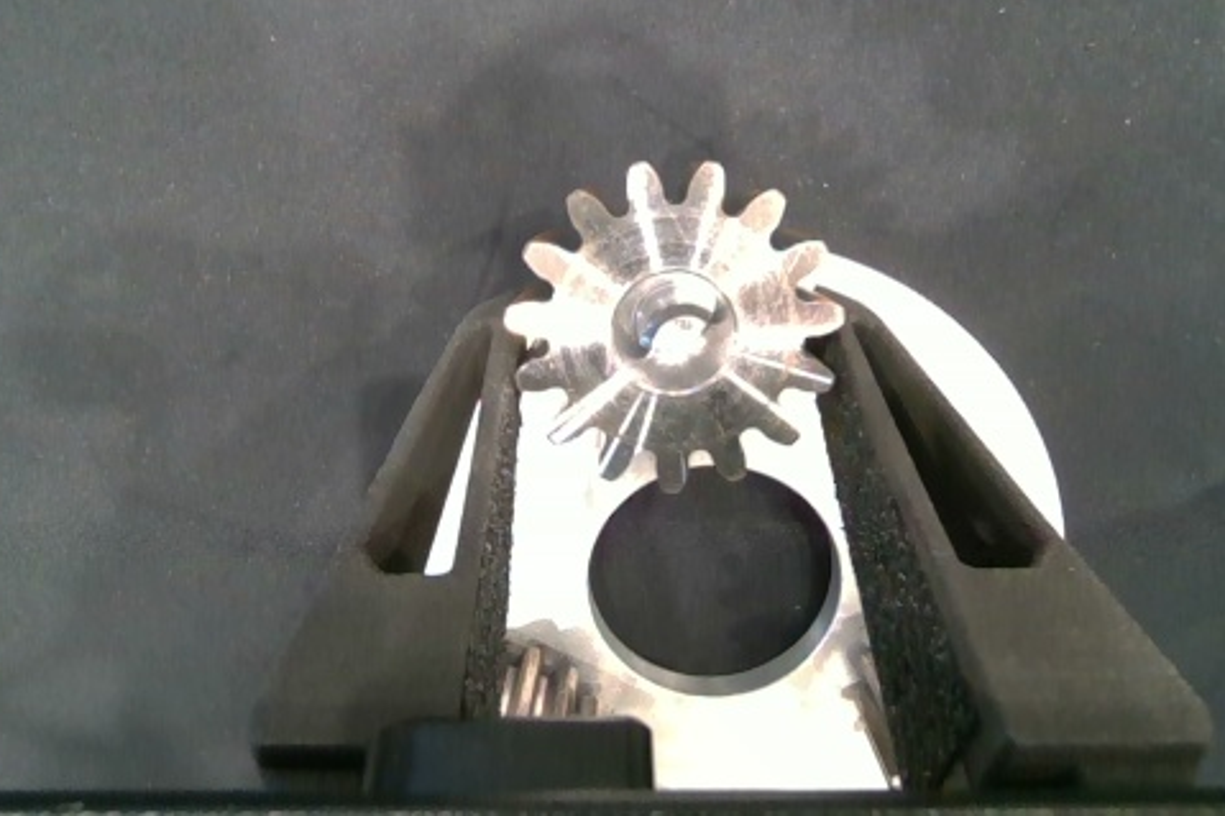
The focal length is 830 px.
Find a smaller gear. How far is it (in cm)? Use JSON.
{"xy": [673, 321], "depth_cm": 10.2}
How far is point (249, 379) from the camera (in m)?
0.169
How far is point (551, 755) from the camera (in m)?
0.060
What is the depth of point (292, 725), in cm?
6.5
